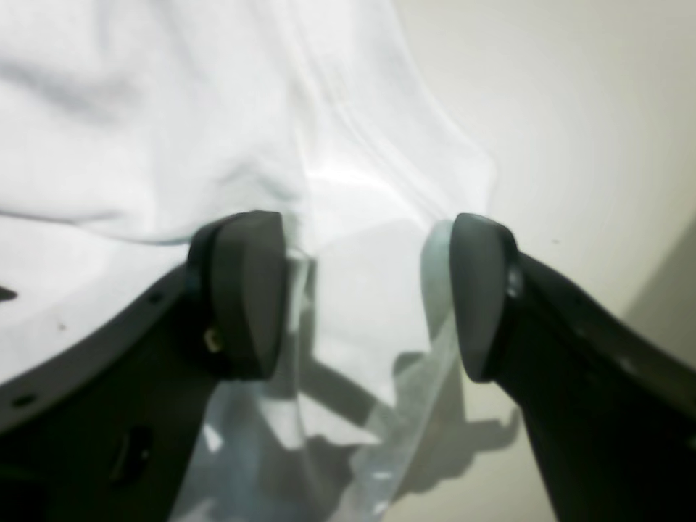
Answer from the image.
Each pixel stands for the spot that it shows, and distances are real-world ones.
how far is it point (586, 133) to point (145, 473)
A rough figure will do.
17 cm
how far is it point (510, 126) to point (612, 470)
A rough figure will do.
12 cm
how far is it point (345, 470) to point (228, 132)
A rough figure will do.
10 cm
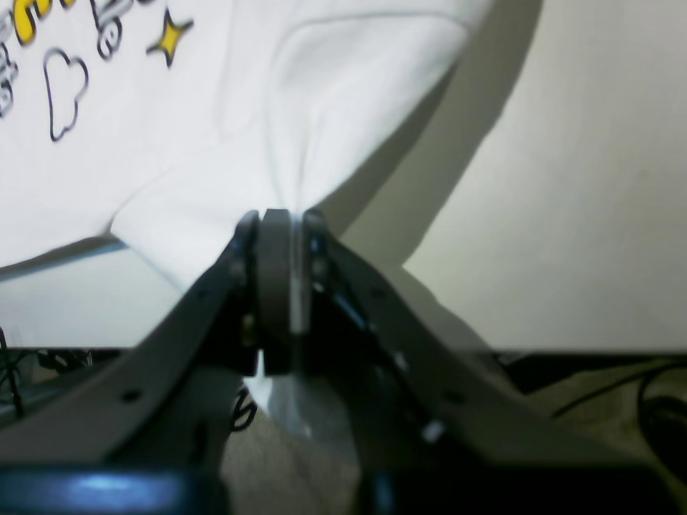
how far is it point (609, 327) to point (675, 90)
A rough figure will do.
7 cm
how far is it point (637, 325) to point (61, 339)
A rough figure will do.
30 cm
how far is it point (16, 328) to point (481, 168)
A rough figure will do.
32 cm
